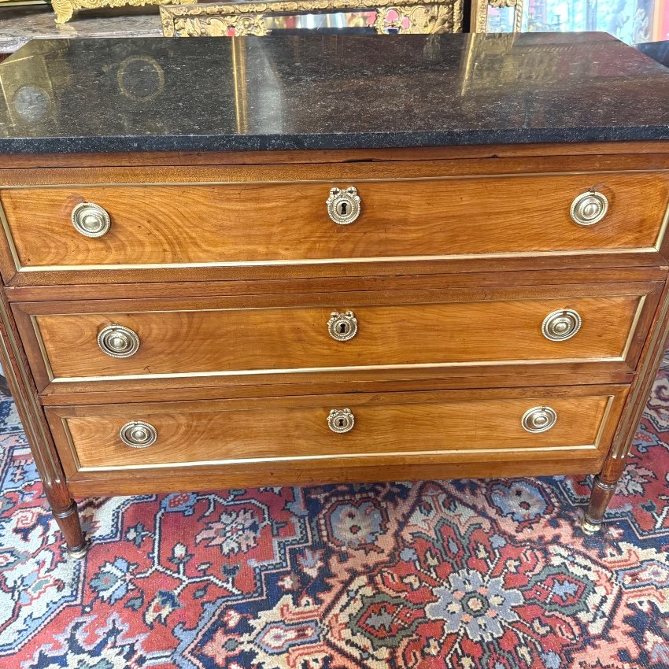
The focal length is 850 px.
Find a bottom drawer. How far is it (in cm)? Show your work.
Location: (338, 428)
Edge pixels: (55, 437), (617, 414)
Apparent size = sqrt((617 - 55)**2 + (437 - 414)**2) = 562 px
Actual size ~ 102.4 cm
Distance from the camera = focal length * actual size / apparent size = 850 * 102.4 / 562 = 154.9 cm
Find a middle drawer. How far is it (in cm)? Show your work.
Location: (334, 334)
Edge pixels: (27, 344), (650, 316)
Apparent size = sqrt((650 - 27)**2 + (344 - 316)**2) = 624 px
Actual size ~ 104.4 cm
Distance from the camera = focal length * actual size / apparent size = 850 * 104.4 / 624 = 142.2 cm
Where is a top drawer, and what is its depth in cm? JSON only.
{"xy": [334, 216], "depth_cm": 129.5}
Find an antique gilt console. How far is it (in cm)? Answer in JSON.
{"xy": [334, 252], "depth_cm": 133.7}
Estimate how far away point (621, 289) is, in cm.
138.9
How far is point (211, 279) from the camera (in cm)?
133.8
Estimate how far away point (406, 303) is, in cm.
139.2
